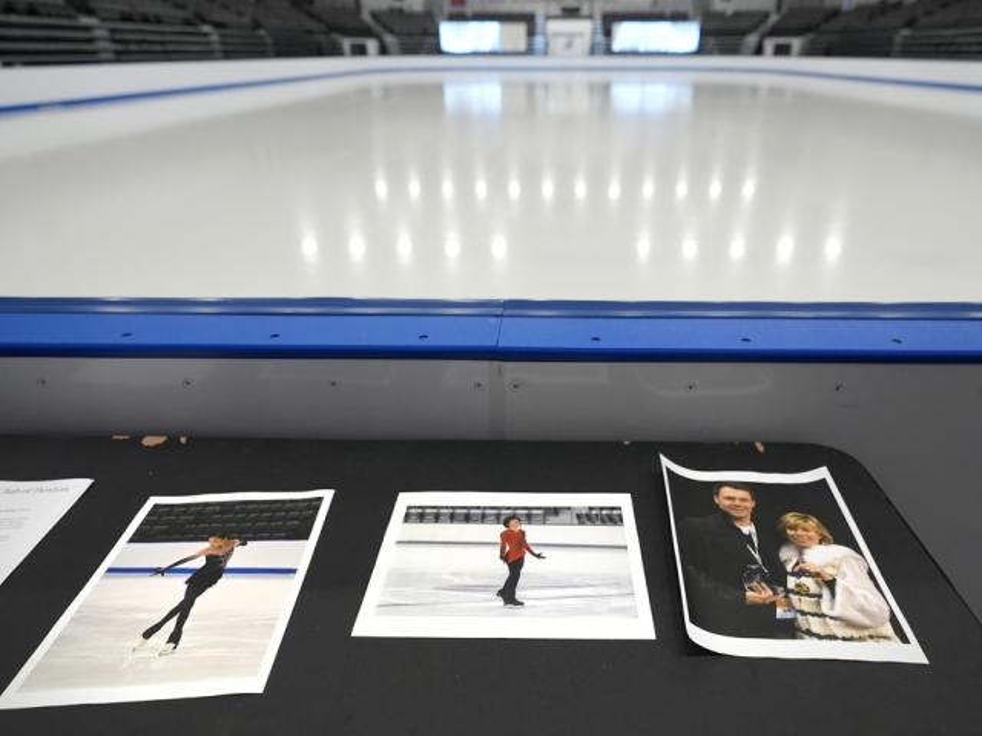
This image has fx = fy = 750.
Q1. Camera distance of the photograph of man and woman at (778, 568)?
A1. Approx. 77.4 centimetres

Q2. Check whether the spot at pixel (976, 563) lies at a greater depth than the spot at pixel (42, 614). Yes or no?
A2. Yes

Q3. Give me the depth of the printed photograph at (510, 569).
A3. Approx. 79.3 centimetres

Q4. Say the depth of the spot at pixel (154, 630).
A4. Approx. 72.7 centimetres

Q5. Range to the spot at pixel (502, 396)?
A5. Approx. 97.2 centimetres

